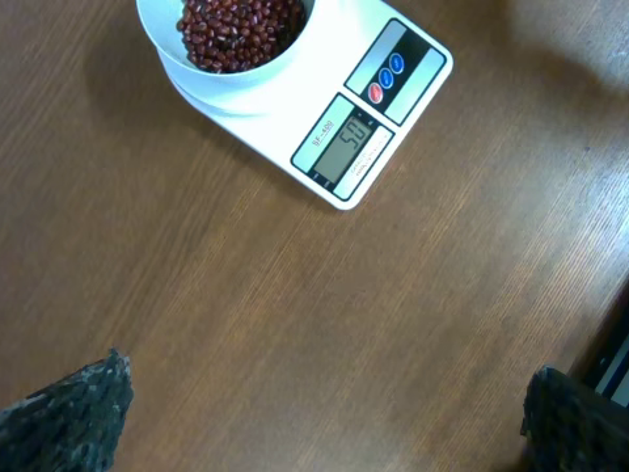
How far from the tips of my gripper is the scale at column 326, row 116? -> Around 26.9 cm.
